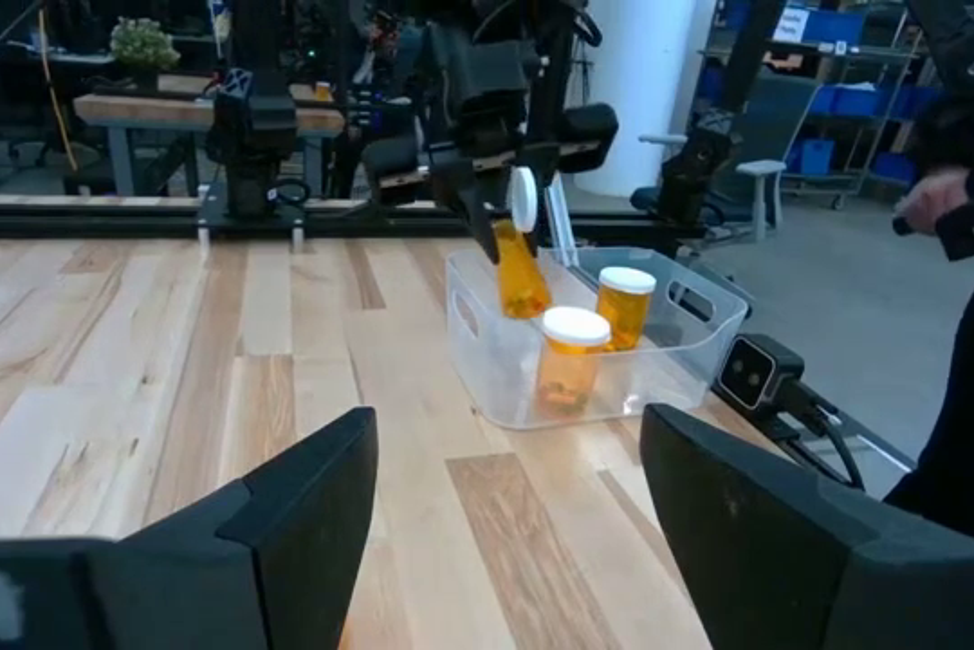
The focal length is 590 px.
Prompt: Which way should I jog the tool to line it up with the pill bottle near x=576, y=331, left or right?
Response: Right.

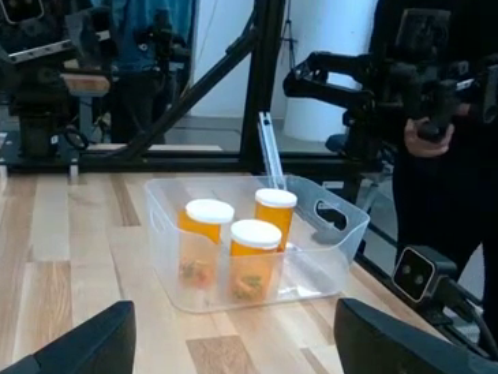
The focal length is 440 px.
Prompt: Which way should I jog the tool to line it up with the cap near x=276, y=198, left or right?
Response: Right.

